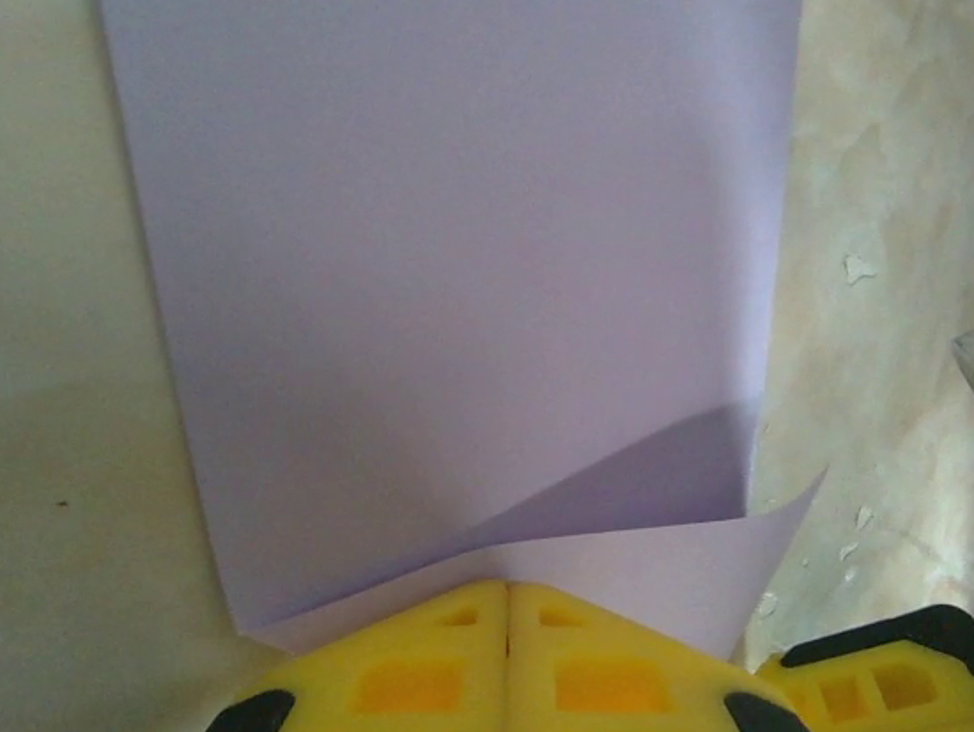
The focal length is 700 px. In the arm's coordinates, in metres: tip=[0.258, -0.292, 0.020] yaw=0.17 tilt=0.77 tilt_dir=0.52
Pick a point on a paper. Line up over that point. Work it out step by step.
Paper: pixel (461, 176)
Spot straight below the gripper: (478, 600)
Offset right in the image ≈ -0.003 m
Offset up in the image ≈ 0.057 m
Image right, in the arm's axes = (cos(yaw), sin(yaw)) = (cos(0.17), sin(0.17)) = (0.986, 0.169)
Image up, in the arm's axes = (-sin(yaw), cos(yaw)) = (-0.169, 0.986)
Move = offset right × image right + offset up × image up = -0.003 × (0.986, 0.169) + 0.057 × (-0.169, 0.986) = (-0.013, 0.056) m
Goal = tip + move = (0.258, -0.292) + (-0.013, 0.056) = (0.245, -0.236) m
Distance to move = √((-0.013)² + 0.056²) = 0.057 m
Already lined up (within 0.02 m)? 0.057 ≥ 0.02, so no
